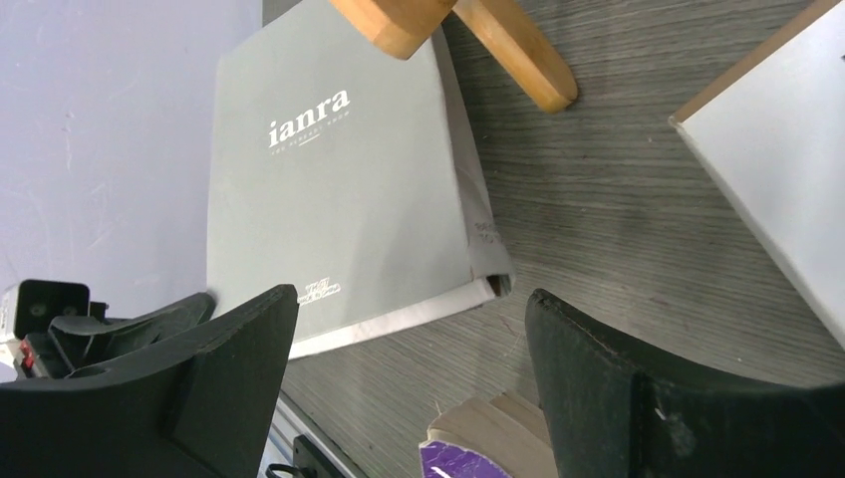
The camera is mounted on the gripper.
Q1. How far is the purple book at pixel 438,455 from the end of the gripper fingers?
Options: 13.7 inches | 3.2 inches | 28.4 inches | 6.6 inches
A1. 3.2 inches

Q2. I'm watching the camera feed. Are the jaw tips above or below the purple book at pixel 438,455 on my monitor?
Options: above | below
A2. above

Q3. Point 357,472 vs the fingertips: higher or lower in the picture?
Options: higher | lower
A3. lower

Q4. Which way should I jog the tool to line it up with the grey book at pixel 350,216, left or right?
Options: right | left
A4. left

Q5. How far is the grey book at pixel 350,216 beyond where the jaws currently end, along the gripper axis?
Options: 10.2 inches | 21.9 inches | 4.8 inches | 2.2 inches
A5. 2.2 inches

